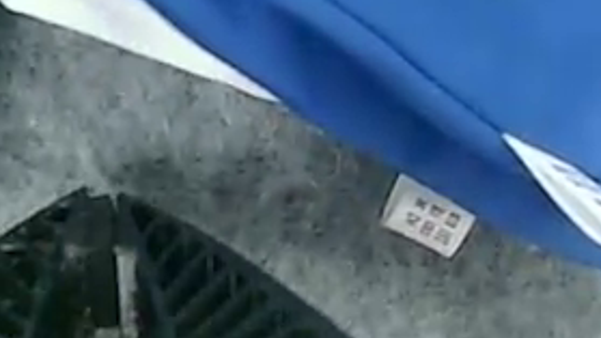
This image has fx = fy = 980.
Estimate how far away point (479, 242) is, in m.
0.17
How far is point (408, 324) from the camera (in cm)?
16.4
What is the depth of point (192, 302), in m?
0.11
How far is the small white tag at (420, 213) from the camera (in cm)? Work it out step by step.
Physical size ≈ 1.5 cm
Edge pixels: (389, 198), (464, 236)
Size in pixels = √((464 - 389)² + (236 - 198)²) = 84 px
Depth = focal length · physical size / size in pixels = 980 · 1.5 / 84 = 17.5 cm
